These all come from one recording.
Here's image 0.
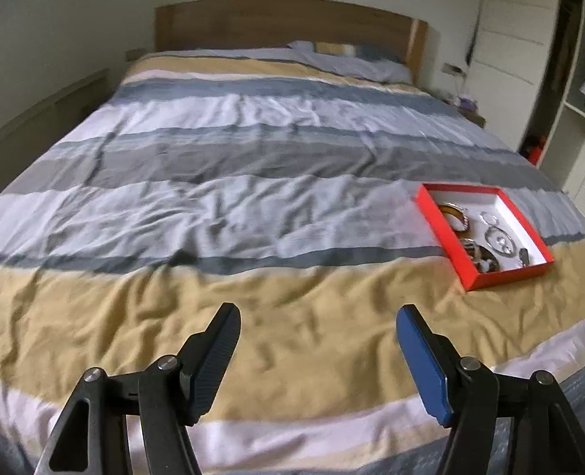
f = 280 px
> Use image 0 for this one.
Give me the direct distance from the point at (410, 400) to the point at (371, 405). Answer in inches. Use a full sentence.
In the real scene, the point at (410, 400) and the point at (371, 405) are separated by 1.4in, point to point.
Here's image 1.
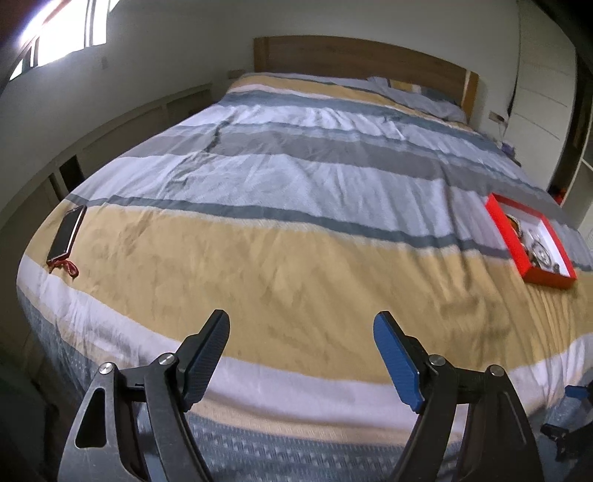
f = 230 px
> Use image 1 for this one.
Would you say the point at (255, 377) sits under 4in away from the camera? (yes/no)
no
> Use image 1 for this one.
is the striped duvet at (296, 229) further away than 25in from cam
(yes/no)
no
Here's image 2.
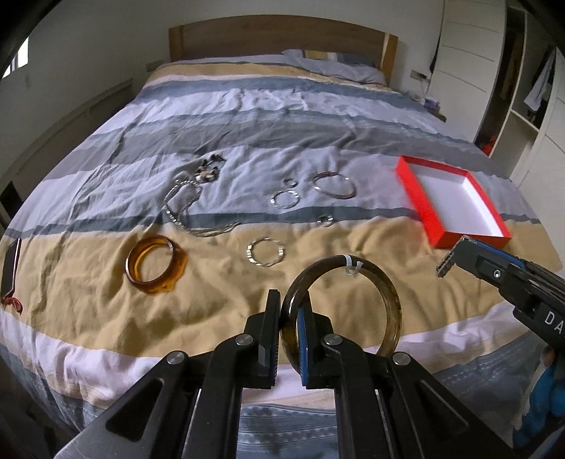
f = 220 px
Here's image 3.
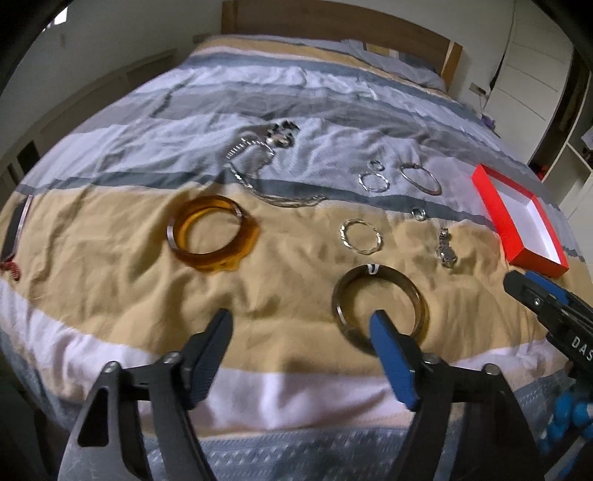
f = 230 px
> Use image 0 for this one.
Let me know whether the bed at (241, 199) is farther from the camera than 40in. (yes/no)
no
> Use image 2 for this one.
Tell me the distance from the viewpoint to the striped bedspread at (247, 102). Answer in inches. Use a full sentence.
The striped bedspread at (247, 102) lies at roughly 25.5in from the camera.
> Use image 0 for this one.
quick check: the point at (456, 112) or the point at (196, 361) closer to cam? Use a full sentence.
Weighing the point at (456, 112) against the point at (196, 361) for camera distance, the nearer is the point at (196, 361).
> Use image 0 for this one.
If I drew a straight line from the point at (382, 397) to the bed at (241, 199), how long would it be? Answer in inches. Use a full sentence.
Going straight from the point at (382, 397) to the bed at (241, 199) covers 13.0in.
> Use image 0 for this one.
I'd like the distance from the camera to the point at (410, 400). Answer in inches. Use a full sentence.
From where the picture was taken, the point at (410, 400) is about 7.9in away.
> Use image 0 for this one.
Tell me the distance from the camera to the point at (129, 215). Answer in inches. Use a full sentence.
Along the camera's viewing axis, the point at (129, 215) is 14.7in out.
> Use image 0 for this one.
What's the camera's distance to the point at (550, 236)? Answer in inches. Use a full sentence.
The point at (550, 236) has a depth from the camera of 15.7in.
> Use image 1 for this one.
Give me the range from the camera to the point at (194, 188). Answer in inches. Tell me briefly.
The point at (194, 188) appears at a camera distance of 13.6in.
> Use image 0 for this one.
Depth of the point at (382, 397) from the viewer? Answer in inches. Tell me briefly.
The point at (382, 397) appears at a camera distance of 8.2in.
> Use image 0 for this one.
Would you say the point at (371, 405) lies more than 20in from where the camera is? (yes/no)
no
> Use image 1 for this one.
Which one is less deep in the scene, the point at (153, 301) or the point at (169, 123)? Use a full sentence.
Of the point at (153, 301) and the point at (169, 123), the one in front from the camera's view is the point at (153, 301).
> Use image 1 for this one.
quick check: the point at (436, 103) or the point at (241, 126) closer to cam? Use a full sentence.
In the depth comparison of the point at (436, 103) and the point at (241, 126), the closer one is the point at (241, 126).
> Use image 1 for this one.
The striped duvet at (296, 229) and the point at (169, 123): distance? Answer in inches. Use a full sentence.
distance from the striped duvet at (296, 229) to the point at (169, 123) is roughly 65.4in
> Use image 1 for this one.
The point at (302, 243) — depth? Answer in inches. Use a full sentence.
The range from the camera to the point at (302, 243) is 10.6in.
